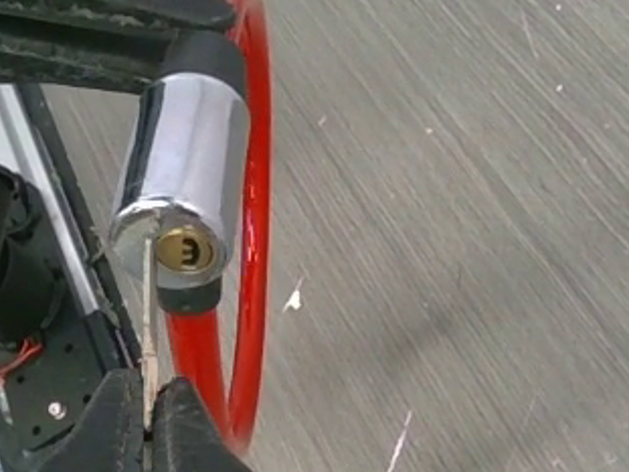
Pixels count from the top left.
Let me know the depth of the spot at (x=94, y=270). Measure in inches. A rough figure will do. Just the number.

23

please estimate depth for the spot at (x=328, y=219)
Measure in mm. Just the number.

534

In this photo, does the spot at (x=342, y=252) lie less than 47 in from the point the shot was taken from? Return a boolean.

true

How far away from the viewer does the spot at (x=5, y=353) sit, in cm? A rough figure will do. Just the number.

56

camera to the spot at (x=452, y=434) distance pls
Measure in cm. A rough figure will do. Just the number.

45

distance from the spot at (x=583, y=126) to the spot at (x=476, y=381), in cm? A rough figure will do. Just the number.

15

